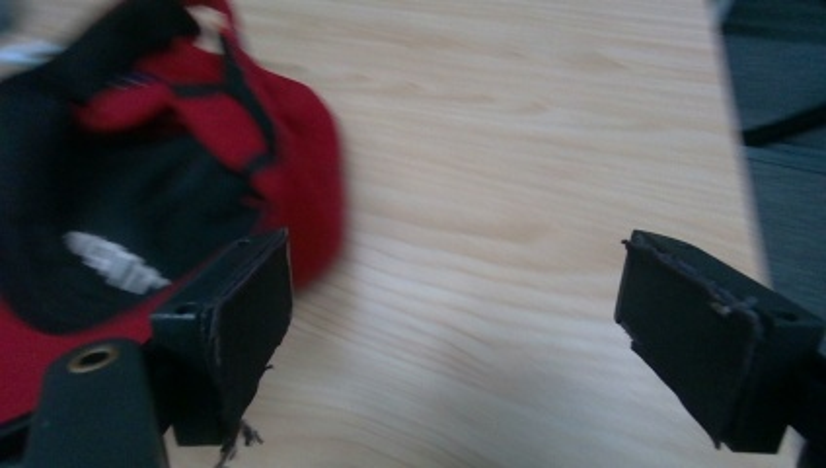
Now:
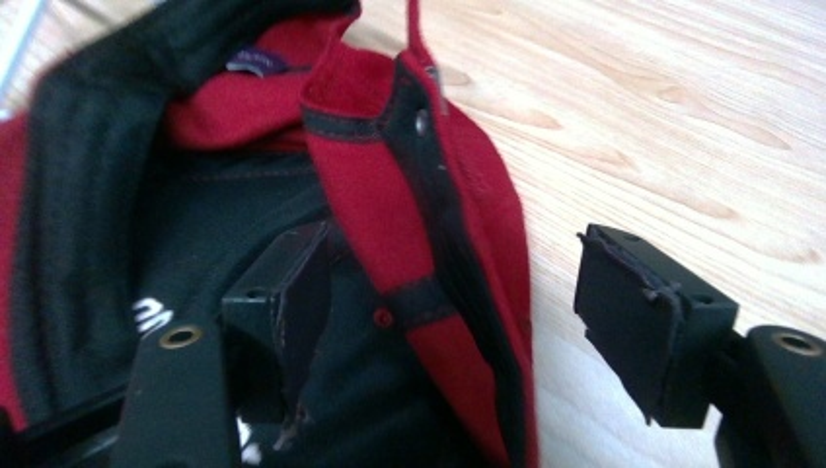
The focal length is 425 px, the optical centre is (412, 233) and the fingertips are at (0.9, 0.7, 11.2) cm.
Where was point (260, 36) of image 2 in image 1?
[134, 64]
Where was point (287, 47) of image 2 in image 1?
[156, 67]
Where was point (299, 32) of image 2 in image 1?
[163, 56]
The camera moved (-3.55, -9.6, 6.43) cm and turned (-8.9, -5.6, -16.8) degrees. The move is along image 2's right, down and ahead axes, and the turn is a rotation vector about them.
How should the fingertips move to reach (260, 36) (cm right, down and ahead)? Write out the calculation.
Same point in image 1: (134, 64)
Lens distortion: small
Without the rotation = (134, 64) rotated by (8.9, 5.6, 16.8) degrees = (239, -78)
Shift in y = -78 - 36 = -114 px
Pixels from centre = -78 - 233 = -311 px
Depth = (focal length × move down - pixels from centre × move ahead) / shift = (425 × (-9.6) - (-311) × 6.43) / (-114) = (-4080 - (-1999.73)) / (-114) = -2080.27 / (-114) = 18.2 cm
Right of the camera = (x - centre x) × depth / focal length = (260 - 412) × 18.2 / 425 = -6.5 cm
Down from the camera = (y - centre y) × depth / focal length = (36 - 233) × 18.2 / 425 = -8.4 cm
From the fingertips = (right, down, depth) - fingertips = (-6.5, -8.4, 18.2) - (0.9, 0.7, 11.2) = (-7.4, -9.1, 7.0) cm
If I closed now, would that point be between the fingertips? no
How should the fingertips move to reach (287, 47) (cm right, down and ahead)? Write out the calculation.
Same point in image 1: (156, 67)
Lens distortion: small
Without the rotation = (156, 67) rotated by (8.9, 5.6, 16.8) degrees = (259, -69)
Shift in y = -69 - 47 = -116 px
Pixels from centre = -69 - 233 = -302 px
Depth = (focal length × move down - pixels from centre × move ahead) / shift = (425 × (-9.6) - (-302) × 6.43) / (-116) = (-4080 - (-1941.86)) / (-116) = -2138.14 / (-116) = 18.4 cm
Right of the camera = (x - centre x) × depth / focal length = (287 - 412) × 18.4 / 425 = -5.4 cm
Down from the camera = (y - centre y) × depth / focal length = (47 - 233) × 18.4 / 425 = -8.1 cm
From the fingertips = (right, down, depth) - fingertips = (-5.4, -8.1, 18.4) - (0.9, 0.7, 11.2) = (-6.3, -8.8, 7.2) cm
If I closed now, would that point be between the fingertips? no
